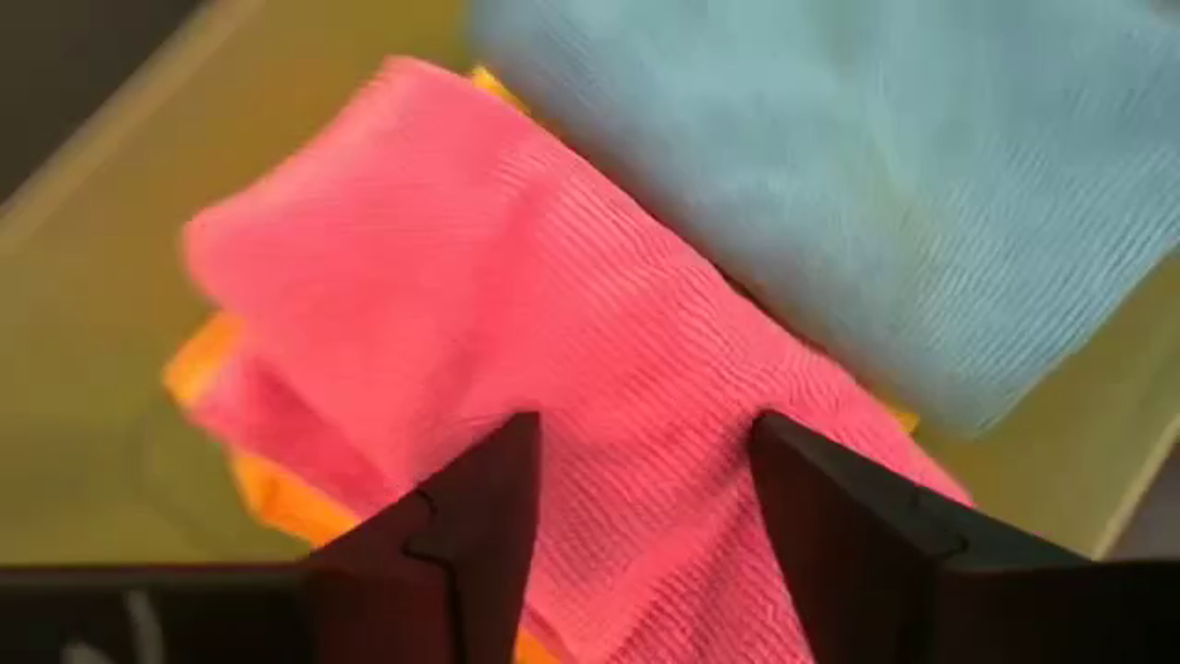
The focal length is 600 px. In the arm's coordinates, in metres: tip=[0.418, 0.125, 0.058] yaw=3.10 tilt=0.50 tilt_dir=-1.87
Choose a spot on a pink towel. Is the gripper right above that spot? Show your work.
Pink towel: at (456, 286)
Going straight down, the gripper lands at: (650, 441)
Gap right in the picture ≈ -0.035 m
Gap up in the picture ≈ 0.028 m
Picture right, in the arm's axes = (cos(yaw), sin(yaw)) = (cos(3.10), sin(3.10)) = (-0.999, 0.042)
Picture up, in the arm's axes = (-sin(yaw), cos(yaw)) = (-0.042, -0.999)
Move = gap right × picture right + gap up × picture up = -0.035 × (-0.999, 0.042) + 0.028 × (-0.042, -0.999) = (0.034, -0.029) m
Goal = tip + move = (0.418, 0.125) + (0.034, -0.029) = (0.452, 0.096) m
Length of the move = √(0.034² + (-0.029)²) = 0.045 m
Lined up (within 0.02 m)? 0.045 ≥ 0.02, so no
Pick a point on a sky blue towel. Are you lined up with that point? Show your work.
Sky blue towel: at (908, 154)
Going straight down, the gripper lands at: (650, 441)
Gap right in the picture ≈ 0.057 m
Gap up in the picture ≈ 0.060 m
Picture right, in the arm's axes = (cos(yaw), sin(yaw)) = (cos(3.10), sin(3.10)) = (-0.999, 0.042)
Picture up, in the arm's axes = (-sin(yaw), cos(yaw)) = (-0.042, -0.999)
Move = gap right × picture right + gap up × picture up = 0.057 × (-0.999, 0.042) + 0.060 × (-0.042, -0.999) = (-0.059, -0.058) m
Goal = tip + move = (0.418, 0.125) + (-0.059, -0.058) = (0.359, 0.067) m
Length of the move = √((-0.059)² + (-0.058)²) = 0.083 m
Lined up (within 0.02 m)? 0.083 ≥ 0.02, so no
